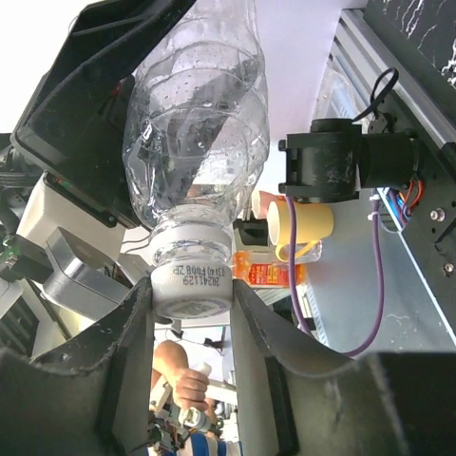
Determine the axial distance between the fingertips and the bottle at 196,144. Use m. 0.039 m
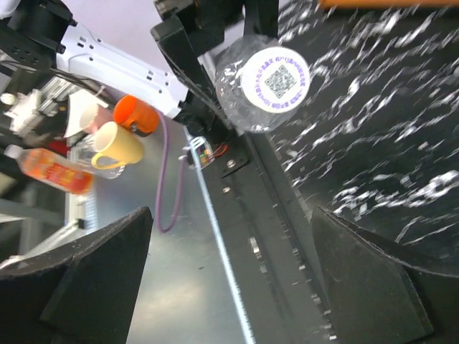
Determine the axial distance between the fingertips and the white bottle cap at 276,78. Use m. 0.045 m
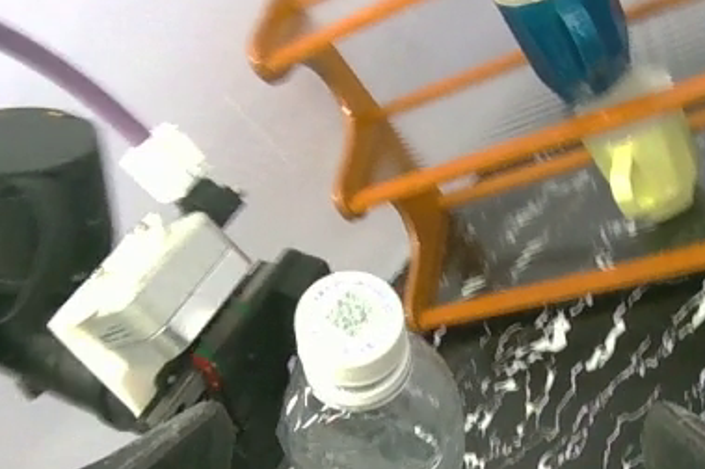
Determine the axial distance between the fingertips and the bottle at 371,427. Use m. 0.036 m
